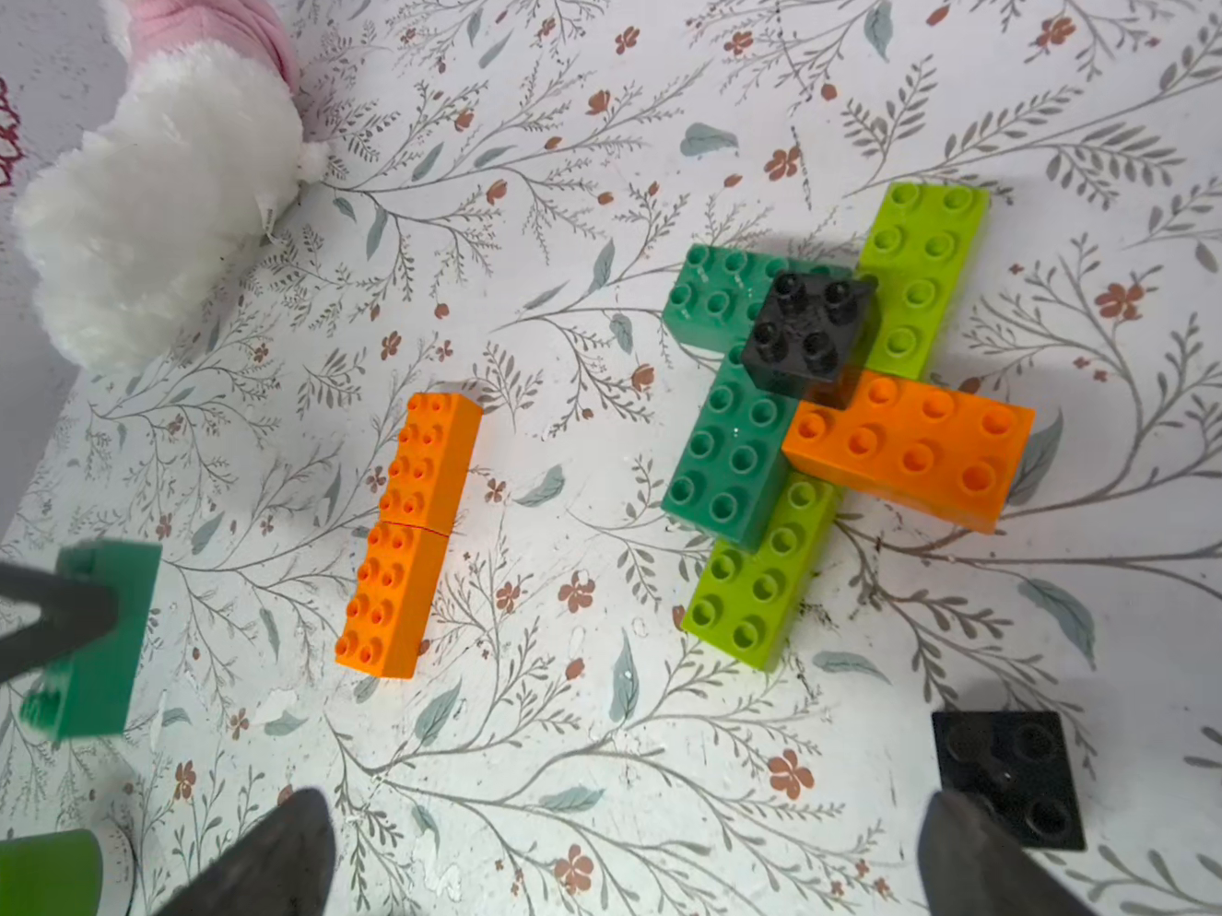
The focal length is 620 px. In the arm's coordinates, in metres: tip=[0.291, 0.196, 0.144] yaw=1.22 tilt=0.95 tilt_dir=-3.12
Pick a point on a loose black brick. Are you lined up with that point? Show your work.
Loose black brick: pixel (1005, 778)
Where the gripper would land, going straight down: (812, 791)
Gap right in the picture ≈ 0.056 m
Gap up in the picture ≈ 0.006 m
Picture right, in the arm's axes = (cos(yaw), sin(yaw)) = (cos(1.22), sin(1.22)) = (0.344, 0.939)
Picture up, in the arm's axes = (-sin(yaw), cos(yaw)) = (-0.939, 0.344)
Move = gap right · picture right + gap up · picture up = 0.056 · (0.344, 0.939) + 0.006 · (-0.939, 0.344) = (0.014, 0.055) m
New position = tip + move = (0.291, 0.196) + (0.014, 0.055) = (0.305, 0.251) m
Distance to move = √(0.014² + 0.055²) = 0.057 m
Lined up (within 0.02 m)? 0.057 ≥ 0.02, so no
